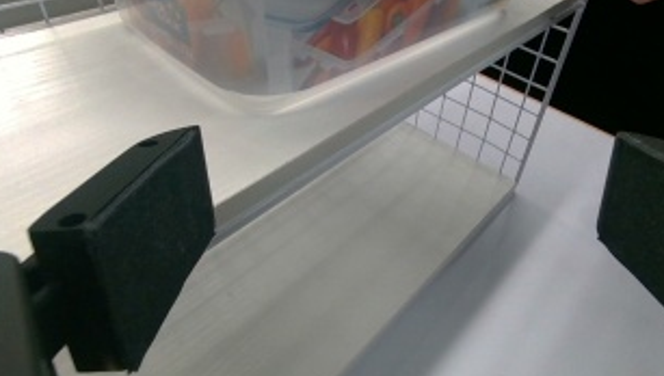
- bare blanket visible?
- No.
